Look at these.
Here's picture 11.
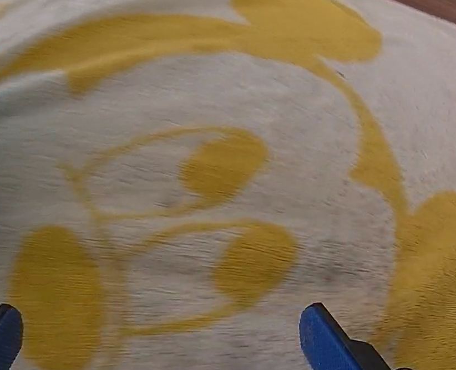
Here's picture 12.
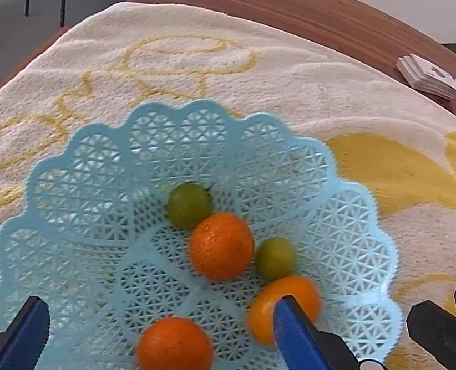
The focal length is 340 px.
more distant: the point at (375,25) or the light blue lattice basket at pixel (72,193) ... The point at (375,25).
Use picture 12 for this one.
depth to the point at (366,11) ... 0.616 meters.
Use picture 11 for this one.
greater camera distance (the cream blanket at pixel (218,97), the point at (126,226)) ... The cream blanket at pixel (218,97).
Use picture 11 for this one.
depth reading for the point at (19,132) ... 0.195 meters.
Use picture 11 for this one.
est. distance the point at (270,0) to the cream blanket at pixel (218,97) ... 0.170 meters.
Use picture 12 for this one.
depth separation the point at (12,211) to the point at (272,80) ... 0.151 meters.
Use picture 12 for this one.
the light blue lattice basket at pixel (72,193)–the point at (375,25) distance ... 0.630 meters.
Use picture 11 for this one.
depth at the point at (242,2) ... 0.307 meters.
